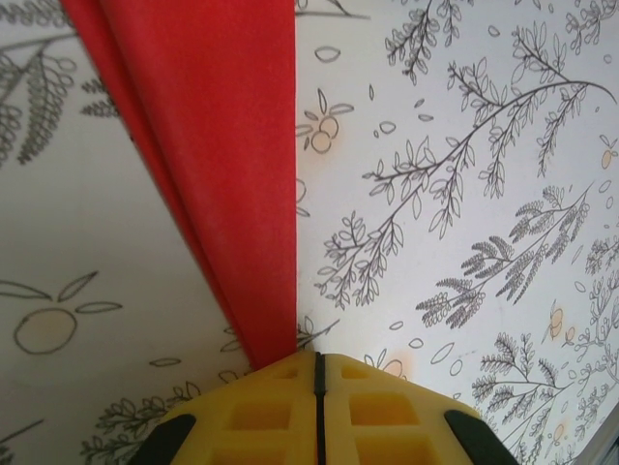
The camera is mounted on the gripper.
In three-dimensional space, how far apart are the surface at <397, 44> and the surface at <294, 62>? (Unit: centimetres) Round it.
3

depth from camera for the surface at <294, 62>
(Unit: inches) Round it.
3

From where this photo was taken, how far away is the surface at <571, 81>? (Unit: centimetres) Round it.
14

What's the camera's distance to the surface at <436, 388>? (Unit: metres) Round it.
0.13

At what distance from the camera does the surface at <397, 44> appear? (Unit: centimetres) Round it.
9

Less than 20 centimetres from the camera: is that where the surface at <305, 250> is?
yes

